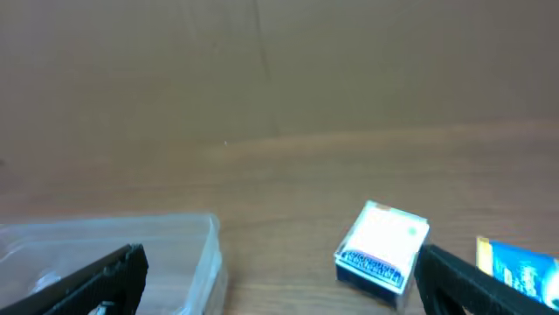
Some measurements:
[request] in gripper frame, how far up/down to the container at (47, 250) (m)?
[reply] down: 0.206
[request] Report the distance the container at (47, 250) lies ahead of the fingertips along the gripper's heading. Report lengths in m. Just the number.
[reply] 0.222
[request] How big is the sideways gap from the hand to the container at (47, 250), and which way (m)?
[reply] left: 0.316
